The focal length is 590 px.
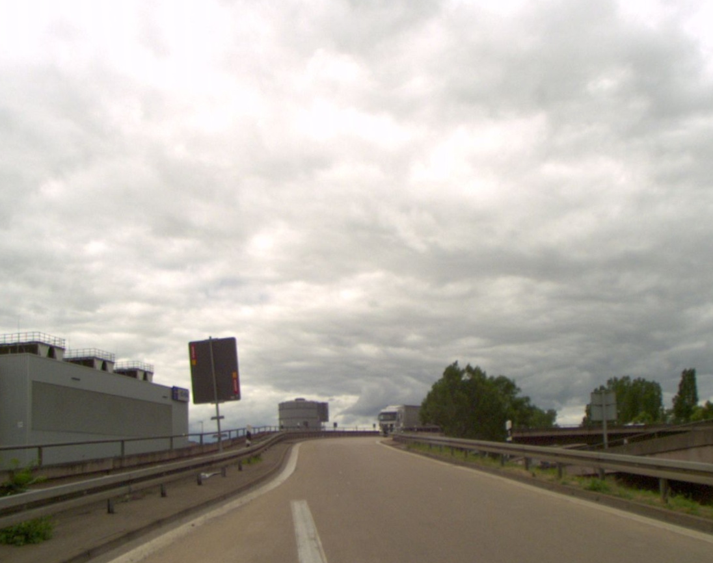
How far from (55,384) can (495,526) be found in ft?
209

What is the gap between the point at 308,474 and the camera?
55.2 ft

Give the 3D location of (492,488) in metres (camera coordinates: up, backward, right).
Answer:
(-4.92, -13.63, 3.27)

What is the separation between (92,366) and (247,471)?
59.1m

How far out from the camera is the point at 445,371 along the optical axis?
4175 cm

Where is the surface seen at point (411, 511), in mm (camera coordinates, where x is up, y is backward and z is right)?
(-4182, -10317, 1011)

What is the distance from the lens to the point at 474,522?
29.8 feet

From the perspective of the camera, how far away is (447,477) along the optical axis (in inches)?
636

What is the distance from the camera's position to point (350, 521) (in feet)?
30.2

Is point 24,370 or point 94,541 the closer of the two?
point 94,541

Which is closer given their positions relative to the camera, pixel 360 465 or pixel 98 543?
pixel 98 543

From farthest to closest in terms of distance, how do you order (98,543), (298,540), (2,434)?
(2,434)
(298,540)
(98,543)

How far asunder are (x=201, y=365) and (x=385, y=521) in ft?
24.1

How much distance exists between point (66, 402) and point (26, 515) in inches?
2551

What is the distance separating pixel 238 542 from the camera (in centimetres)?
746

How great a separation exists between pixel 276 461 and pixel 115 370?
2436 inches

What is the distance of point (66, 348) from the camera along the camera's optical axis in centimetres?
6654

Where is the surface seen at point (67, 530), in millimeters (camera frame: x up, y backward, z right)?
(-3420, -7606, -4074)

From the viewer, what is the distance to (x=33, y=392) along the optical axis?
58.0 metres

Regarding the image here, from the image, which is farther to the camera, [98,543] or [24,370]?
[24,370]

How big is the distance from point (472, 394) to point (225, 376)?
29.9 meters

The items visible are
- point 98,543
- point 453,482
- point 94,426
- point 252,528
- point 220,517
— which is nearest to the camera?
point 98,543

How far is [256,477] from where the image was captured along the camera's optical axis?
15.0 metres
